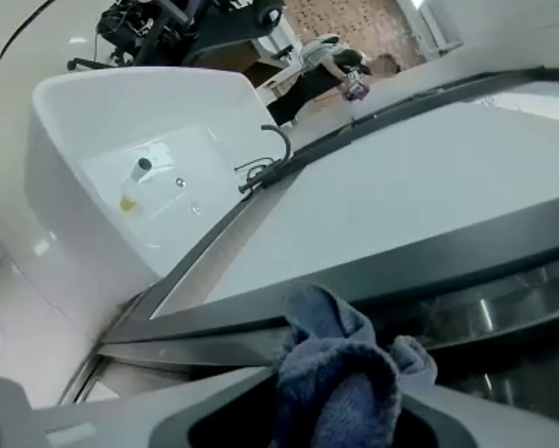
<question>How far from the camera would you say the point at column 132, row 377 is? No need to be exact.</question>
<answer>about 41cm</answer>
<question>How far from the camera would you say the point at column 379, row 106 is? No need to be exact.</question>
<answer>about 227cm</answer>
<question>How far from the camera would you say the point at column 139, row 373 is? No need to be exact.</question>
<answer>about 40cm</answer>
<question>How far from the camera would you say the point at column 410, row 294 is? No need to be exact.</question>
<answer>about 15cm</answer>
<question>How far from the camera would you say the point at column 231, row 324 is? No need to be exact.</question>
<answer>about 26cm</answer>
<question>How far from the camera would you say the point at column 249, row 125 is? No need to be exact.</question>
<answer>about 162cm</answer>
